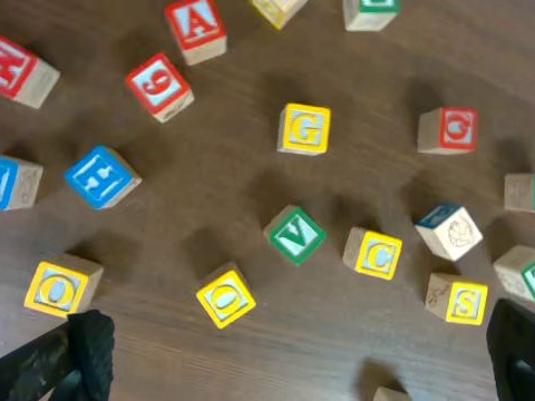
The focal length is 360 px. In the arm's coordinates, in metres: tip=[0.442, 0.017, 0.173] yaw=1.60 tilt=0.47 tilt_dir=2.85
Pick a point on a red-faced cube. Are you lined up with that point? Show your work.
Red-faced cube: pixel (156, 82)
Where the gripper would land: (248, 241)
Error right in the image ~ -0.062 m
Error up in the image ~ 0.106 m
Image right, in the arm's axes = (cos(yaw), sin(yaw)) = (cos(1.60), sin(1.60)) = (-0.029, 1.000)
Image up, in the arm's axes = (-sin(yaw), cos(yaw)) = (-1.000, -0.029)
Move = error right * image right + error up * image up = -0.062 * (-0.029, 1.000) + 0.106 * (-1.000, -0.029) = (-0.104, -0.065) m
New position = tip + move = (0.442, 0.017) + (-0.104, -0.065) = (0.338, -0.048) m
Distance to move = sqrt((-0.104)**2 + (-0.065)**2) = 0.123 m
Lined up (within 0.02 m)? 0.123 >= 0.02, so no
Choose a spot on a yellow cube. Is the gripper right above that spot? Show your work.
Yellow cube: pixel (304, 118)
Where the gripper would land: (248, 241)
Error right in the image ~ 0.036 m
Error up in the image ~ 0.087 m
Image right, in the arm's axes = (cos(yaw), sin(yaw)) = (cos(1.60), sin(1.60)) = (-0.029, 1.000)
Image up, in the arm's axes = (-sin(yaw), cos(yaw)) = (-1.000, -0.029)
Move = error right * image right + error up * image up = 0.036 * (-0.029, 1.000) + 0.087 * (-1.000, -0.029) = (-0.088, 0.033) m
New position = tip + move = (0.442, 0.017) + (-0.088, 0.033) = (0.354, 0.050) m
Distance to move = sqrt((-0.088)**2 + 0.033**2) = 0.094 m
Lined up (within 0.02 m)? 0.094 >= 0.02, so no
